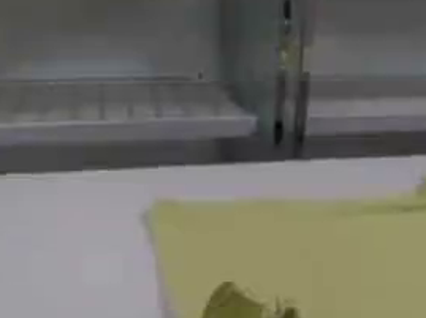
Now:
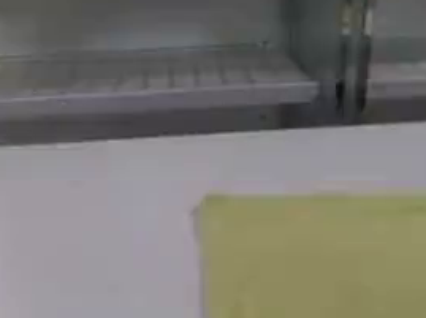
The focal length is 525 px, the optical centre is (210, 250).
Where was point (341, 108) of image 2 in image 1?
[279, 142]
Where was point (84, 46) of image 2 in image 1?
[8, 74]
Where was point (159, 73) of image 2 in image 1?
[88, 104]
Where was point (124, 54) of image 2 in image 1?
[51, 84]
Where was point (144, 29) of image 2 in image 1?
[73, 58]
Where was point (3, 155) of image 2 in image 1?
out of view
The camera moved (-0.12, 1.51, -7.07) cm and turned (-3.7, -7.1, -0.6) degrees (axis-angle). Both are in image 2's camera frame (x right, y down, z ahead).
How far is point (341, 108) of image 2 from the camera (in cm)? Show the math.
Match in image 1: (279, 142)
Lens distortion: small
Without the rotation = (279, 142) rotated by (3.7, 7.1, 0.6) degrees = (350, 104)
Disparity in x = 350 - 341 = 9 px, too small to triangulate
Depth ~ 100.2 cm
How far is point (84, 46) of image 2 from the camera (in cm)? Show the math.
Match in image 1: (8, 74)
Lens distortion: small
Without the rotation = (8, 74) rotated by (3.7, 7.1, 0.6) degrees = (78, 41)
Disparity in x = 78 - 84 = -6 px, too small to triangulate
Depth ~ 135.5 cm
